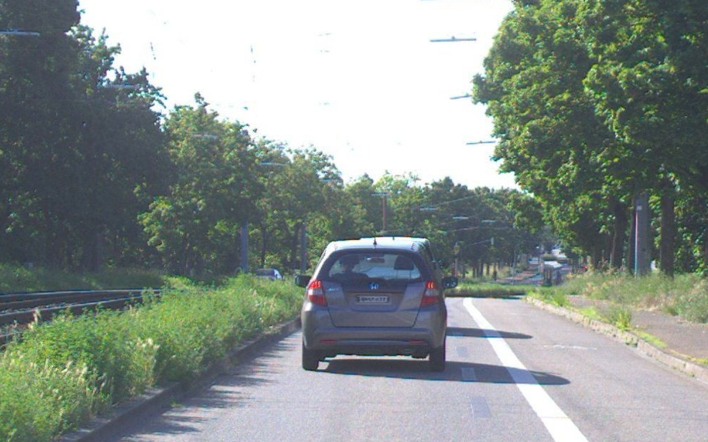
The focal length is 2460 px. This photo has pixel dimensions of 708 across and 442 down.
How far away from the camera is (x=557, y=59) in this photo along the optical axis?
55780 millimetres

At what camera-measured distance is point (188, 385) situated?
22.3 meters

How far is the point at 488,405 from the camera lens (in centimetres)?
2221

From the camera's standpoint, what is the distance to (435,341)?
27.4m

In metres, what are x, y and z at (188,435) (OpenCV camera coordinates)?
(-1.23, 1.58, 18.31)

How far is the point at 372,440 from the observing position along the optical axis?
58.6 ft

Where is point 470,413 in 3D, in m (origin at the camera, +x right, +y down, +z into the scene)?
(1.00, 1.65, 21.10)

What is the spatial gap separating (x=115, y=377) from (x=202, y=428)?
2.86ft

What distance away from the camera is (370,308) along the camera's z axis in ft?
89.6

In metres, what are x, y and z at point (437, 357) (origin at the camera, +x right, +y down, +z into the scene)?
(0.94, 1.53, 27.62)

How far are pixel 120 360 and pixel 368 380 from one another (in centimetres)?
668

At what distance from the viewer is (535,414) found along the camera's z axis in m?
21.2

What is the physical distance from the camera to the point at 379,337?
89.3 ft

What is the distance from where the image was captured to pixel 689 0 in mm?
41486

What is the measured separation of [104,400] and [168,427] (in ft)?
4.57
